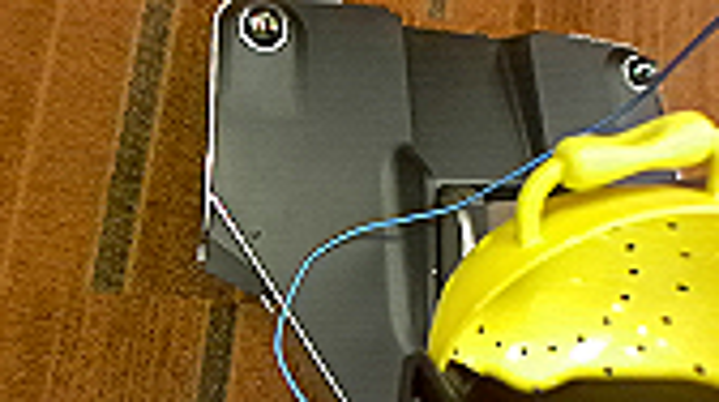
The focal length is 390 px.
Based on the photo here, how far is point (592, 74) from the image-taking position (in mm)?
566

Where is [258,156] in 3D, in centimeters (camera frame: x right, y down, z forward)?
(-10.6, -4.8, 41.1)

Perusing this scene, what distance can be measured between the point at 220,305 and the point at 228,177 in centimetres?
36.5

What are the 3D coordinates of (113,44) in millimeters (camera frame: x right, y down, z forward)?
(-423, -269, 667)

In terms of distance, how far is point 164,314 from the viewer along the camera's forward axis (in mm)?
655

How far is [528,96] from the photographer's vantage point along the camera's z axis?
54.7cm

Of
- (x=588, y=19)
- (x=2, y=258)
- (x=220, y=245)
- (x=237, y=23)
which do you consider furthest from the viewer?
(x=588, y=19)

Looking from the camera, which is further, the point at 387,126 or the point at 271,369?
the point at 271,369

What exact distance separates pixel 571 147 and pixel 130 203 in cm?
69.4

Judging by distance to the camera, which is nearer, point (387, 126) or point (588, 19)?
point (387, 126)

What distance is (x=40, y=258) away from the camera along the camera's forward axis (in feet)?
2.035

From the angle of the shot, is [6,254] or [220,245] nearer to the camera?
[220,245]

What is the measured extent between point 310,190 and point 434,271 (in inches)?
6.09

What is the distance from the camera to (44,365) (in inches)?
24.07

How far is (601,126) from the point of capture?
532mm

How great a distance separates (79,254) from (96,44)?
355mm

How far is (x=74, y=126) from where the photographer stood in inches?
25.41

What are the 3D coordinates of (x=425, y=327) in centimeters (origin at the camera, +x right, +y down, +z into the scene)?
(6.6, 12.6, 38.6)

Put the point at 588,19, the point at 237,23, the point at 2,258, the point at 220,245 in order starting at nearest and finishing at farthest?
the point at 220,245, the point at 237,23, the point at 2,258, the point at 588,19

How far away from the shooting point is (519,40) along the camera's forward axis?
1.847 ft

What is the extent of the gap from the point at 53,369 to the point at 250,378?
30.4 centimetres

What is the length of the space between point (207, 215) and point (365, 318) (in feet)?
0.607

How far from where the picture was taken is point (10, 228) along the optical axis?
0.614 meters
